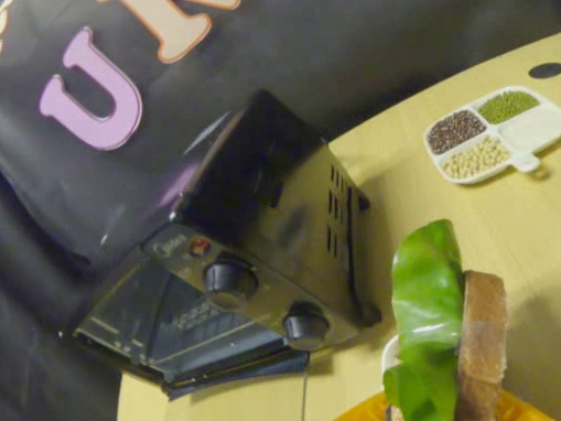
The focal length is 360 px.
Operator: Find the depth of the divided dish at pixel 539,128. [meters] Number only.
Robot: 0.288
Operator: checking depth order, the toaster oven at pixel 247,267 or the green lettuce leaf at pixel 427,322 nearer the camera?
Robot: green lettuce leaf
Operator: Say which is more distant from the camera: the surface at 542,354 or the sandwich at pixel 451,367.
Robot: surface at 542,354
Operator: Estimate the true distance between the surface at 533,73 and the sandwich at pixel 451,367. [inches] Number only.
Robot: 19.5
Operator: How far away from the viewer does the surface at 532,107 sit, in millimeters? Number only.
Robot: 317
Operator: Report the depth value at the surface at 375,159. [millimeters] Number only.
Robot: 490
